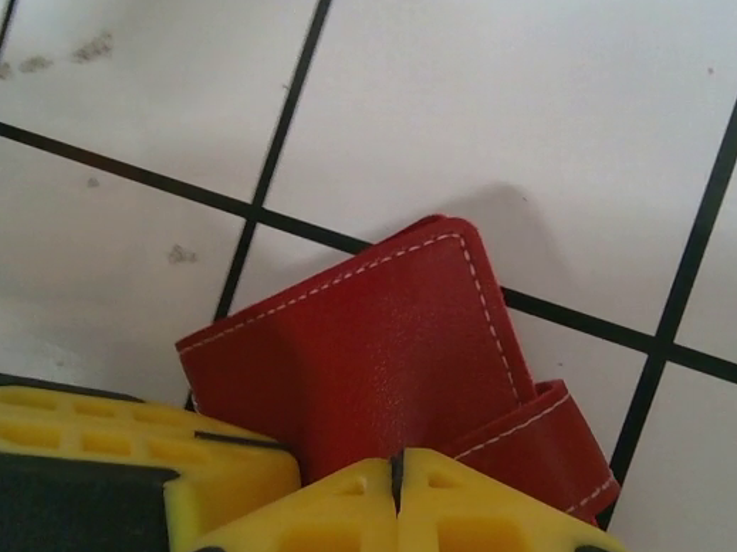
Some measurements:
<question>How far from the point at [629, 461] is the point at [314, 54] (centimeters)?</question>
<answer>12.0 cm.</answer>
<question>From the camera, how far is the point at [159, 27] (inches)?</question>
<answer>6.1 in.</answer>
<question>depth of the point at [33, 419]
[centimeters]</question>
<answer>9.9 cm.</answer>
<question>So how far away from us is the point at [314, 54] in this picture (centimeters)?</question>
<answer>14.2 cm.</answer>
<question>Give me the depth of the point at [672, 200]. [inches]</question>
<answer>4.6 in.</answer>
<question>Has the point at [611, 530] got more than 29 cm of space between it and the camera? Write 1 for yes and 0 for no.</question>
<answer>0</answer>
